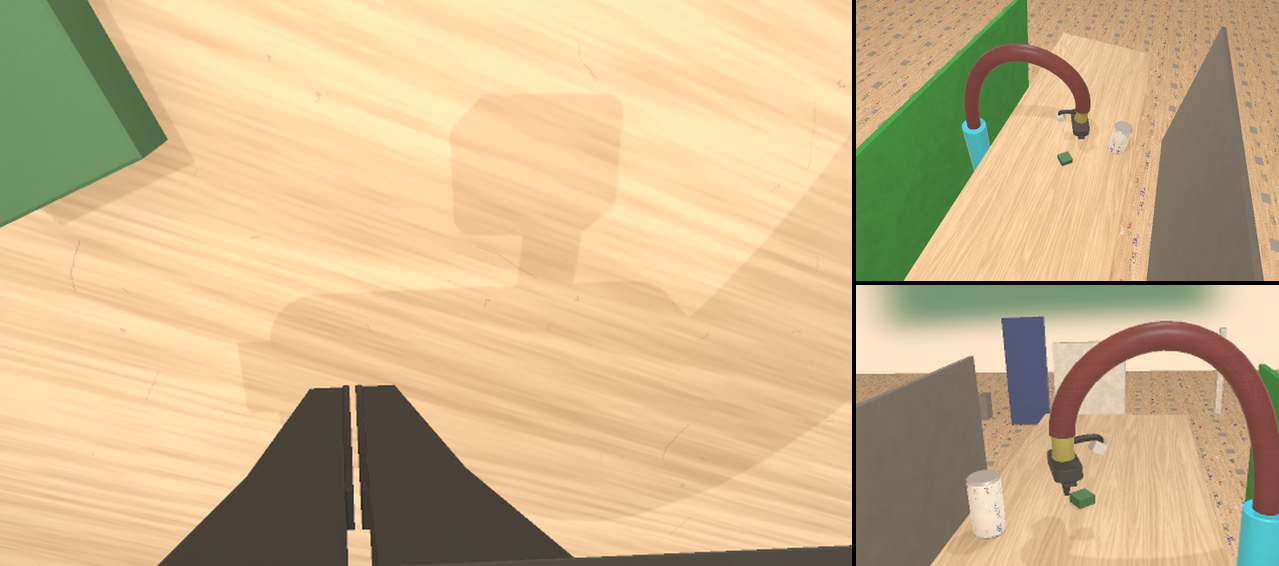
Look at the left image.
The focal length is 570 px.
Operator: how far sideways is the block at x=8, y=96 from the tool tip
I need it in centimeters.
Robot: Looks like 6.9 cm to the left.
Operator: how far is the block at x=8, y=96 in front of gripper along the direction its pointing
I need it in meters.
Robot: That'd be 0.044 m.
